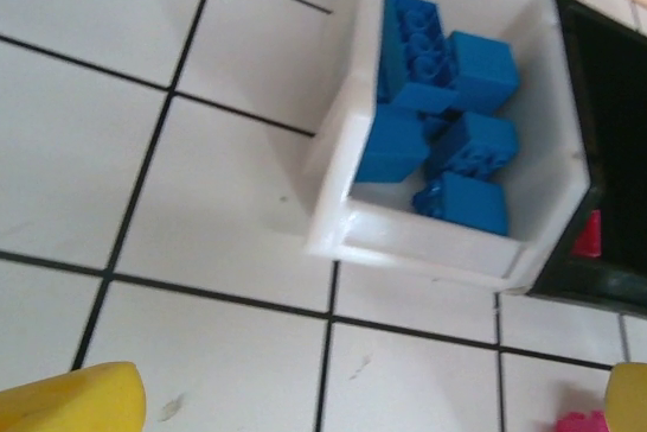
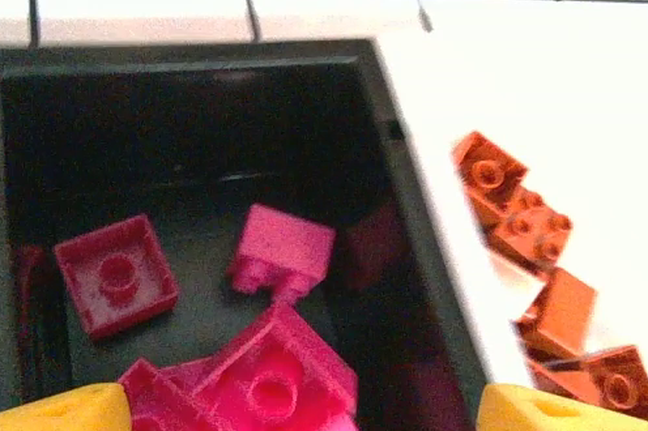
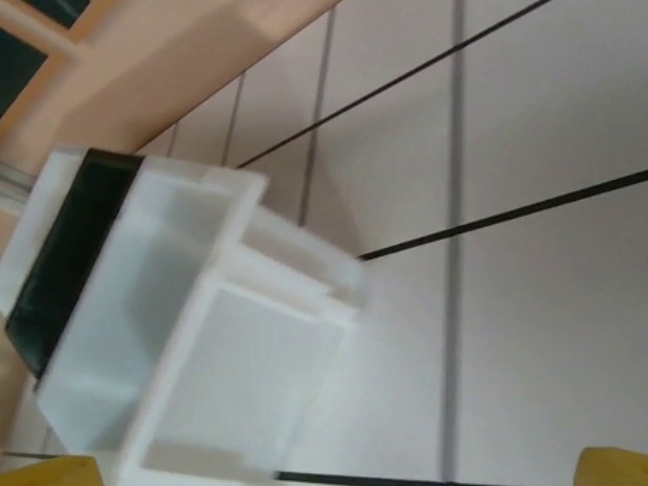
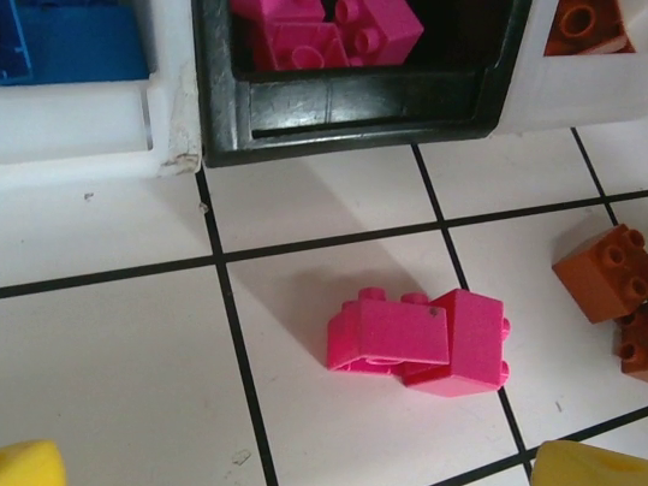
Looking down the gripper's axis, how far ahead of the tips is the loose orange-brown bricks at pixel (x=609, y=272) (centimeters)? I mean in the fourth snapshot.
About 11.5 cm along the axis.
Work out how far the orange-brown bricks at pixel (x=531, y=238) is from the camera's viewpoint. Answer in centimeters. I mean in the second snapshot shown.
That's 22.3 cm.
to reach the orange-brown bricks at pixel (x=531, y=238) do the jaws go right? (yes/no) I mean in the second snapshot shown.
Yes.
